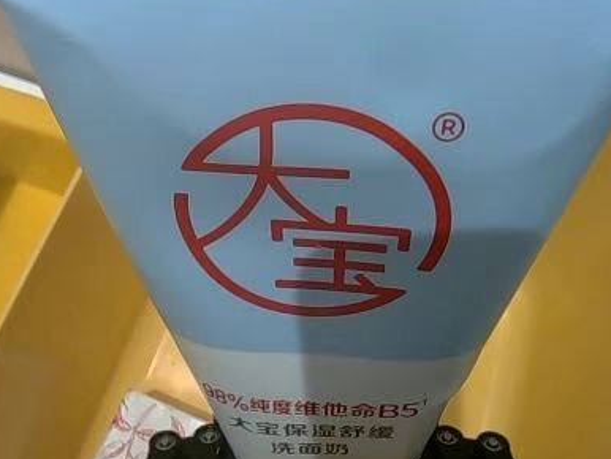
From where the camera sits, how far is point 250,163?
0.252ft

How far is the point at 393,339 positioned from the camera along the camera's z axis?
101mm

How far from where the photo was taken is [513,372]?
305mm

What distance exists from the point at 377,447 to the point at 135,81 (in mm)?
92

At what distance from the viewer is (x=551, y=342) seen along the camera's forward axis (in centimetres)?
28.3

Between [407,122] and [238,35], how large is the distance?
21 mm

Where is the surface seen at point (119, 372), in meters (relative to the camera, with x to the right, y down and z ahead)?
(-0.088, 0.068, 0.289)

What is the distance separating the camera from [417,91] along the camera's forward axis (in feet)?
0.23

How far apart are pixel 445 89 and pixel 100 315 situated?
217 mm

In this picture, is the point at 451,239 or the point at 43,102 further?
the point at 43,102

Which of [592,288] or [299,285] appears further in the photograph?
[592,288]

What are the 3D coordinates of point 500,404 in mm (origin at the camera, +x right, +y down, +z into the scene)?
(96, 86, 302)

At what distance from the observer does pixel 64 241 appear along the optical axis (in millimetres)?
207

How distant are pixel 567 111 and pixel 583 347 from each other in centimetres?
21.1

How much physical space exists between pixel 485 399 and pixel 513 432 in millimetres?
24

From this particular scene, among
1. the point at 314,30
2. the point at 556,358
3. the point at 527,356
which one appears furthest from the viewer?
the point at 527,356

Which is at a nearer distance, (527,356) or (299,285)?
(299,285)

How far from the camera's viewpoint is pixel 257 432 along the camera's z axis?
0.409ft

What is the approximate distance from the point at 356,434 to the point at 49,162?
0.22m

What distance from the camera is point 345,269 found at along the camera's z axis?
0.293 feet

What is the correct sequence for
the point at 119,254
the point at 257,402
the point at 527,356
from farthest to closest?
the point at 527,356
the point at 119,254
the point at 257,402

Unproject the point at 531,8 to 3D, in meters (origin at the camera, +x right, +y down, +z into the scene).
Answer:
(0.023, -0.022, 0.064)

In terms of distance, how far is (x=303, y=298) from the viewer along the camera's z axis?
0.09m
